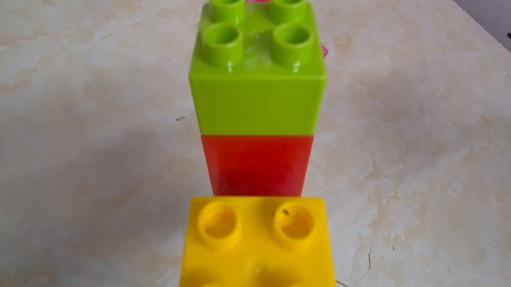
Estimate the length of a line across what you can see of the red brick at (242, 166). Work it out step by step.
Real span: about 3.0 cm
Edges: (207, 166), (307, 166)
Apparent span = 307 - 207 = 100 px
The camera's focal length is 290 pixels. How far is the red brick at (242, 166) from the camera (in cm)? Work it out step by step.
Distance = focal length * real span / apparent span = 290 * 3.0 / 100 = 8.7 cm
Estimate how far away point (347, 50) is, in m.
0.383
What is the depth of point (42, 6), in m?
0.284
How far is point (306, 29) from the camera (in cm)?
6.7
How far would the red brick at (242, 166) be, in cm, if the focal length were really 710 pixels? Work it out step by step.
Distance = focal length * real span / apparent span = 710 * 3.0 / 100 = 21.3 cm
